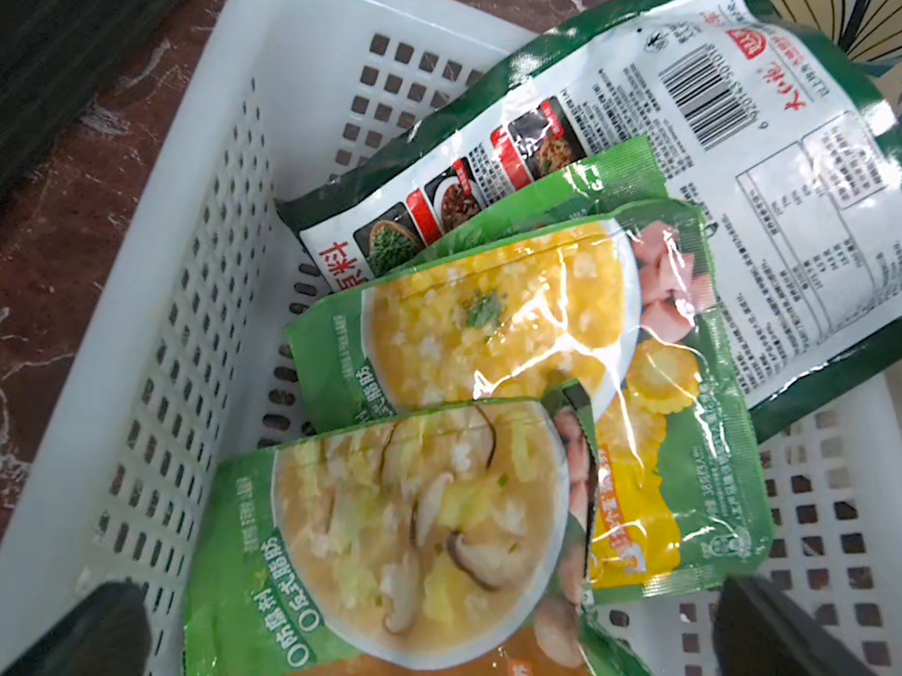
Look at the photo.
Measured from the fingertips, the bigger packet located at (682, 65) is 19.9 centimeters away.
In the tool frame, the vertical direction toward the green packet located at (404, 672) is down.
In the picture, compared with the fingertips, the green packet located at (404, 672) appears lower.
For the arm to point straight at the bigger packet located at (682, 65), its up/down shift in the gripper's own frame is 4.1 centimeters up.
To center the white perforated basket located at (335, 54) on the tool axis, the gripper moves 3.7 centimeters to the left and 4.2 centimeters up.
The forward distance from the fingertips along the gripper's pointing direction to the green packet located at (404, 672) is 5.3 centimeters.
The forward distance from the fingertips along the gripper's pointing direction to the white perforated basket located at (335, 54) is 19.1 centimeters.
